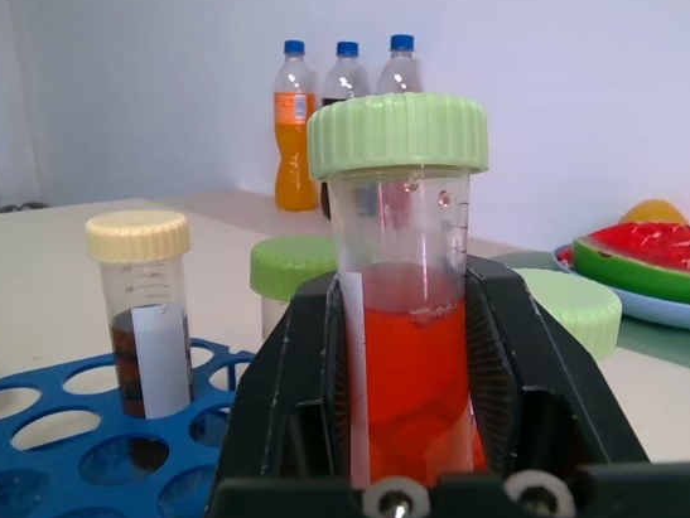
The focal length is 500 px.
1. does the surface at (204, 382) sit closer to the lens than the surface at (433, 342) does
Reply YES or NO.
NO
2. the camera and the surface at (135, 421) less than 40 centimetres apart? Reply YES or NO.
YES
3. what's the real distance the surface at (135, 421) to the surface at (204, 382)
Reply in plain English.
About 3.2 centimetres apart.
